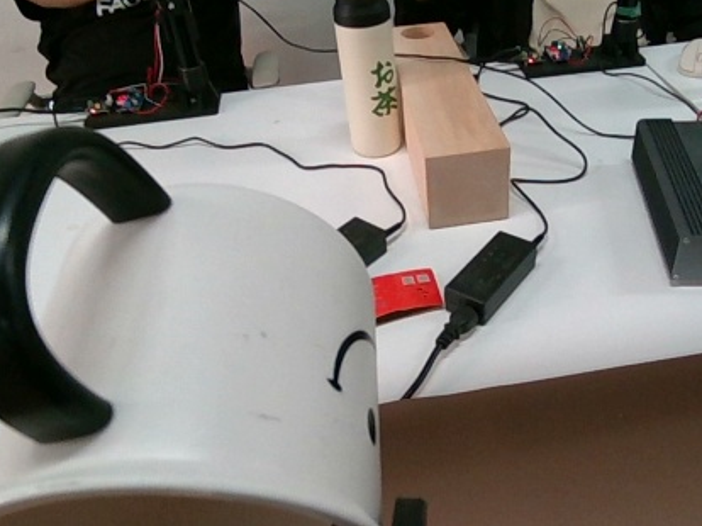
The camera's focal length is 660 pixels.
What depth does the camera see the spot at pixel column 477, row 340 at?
The spot at pixel column 477, row 340 is at a depth of 590 mm.
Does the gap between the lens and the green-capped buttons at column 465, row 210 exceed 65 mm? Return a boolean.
No green-capped buttons in view, so I can't say.
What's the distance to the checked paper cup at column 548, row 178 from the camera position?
I don't see a checked paper cup.
